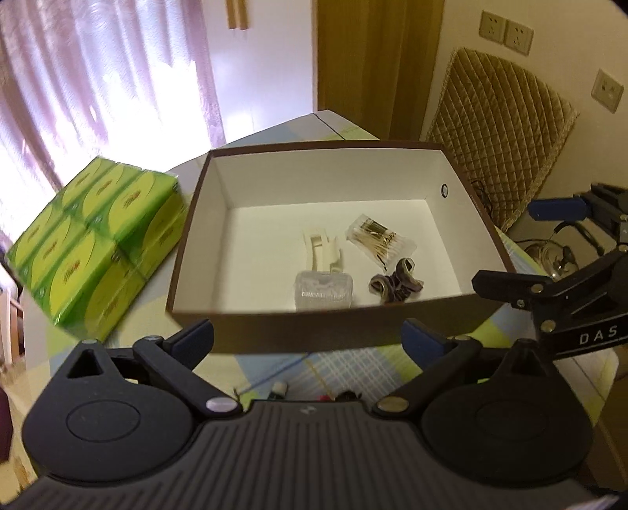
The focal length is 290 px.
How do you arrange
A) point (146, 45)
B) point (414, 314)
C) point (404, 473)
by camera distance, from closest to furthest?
point (404, 473) < point (414, 314) < point (146, 45)

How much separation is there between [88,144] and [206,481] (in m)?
1.461

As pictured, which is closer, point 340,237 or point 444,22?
point 340,237

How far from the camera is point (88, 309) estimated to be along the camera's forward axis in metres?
0.281

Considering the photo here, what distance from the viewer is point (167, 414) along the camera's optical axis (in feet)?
0.173

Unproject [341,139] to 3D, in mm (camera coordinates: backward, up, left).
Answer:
(-613, 246, -69)

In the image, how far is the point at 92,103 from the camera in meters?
0.894

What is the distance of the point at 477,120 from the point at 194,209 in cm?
85.3

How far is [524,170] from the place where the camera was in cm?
67.0

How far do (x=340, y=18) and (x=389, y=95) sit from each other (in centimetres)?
34.5

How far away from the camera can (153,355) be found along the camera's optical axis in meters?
0.078

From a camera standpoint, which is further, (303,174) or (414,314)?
(303,174)

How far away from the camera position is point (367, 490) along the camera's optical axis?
0.037 meters

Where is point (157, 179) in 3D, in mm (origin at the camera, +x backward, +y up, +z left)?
(-383, 104, 226)

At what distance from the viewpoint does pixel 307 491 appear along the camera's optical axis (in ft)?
0.121

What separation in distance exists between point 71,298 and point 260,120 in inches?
34.76

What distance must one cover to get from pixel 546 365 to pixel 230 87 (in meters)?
1.287

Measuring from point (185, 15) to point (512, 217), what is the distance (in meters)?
1.512

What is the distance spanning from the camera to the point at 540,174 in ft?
2.044

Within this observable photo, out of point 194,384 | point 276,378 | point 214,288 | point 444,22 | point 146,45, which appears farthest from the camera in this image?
point 146,45

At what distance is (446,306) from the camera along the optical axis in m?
0.247

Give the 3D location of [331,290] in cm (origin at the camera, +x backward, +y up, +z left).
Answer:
(-29.1, -4.0, -2.2)
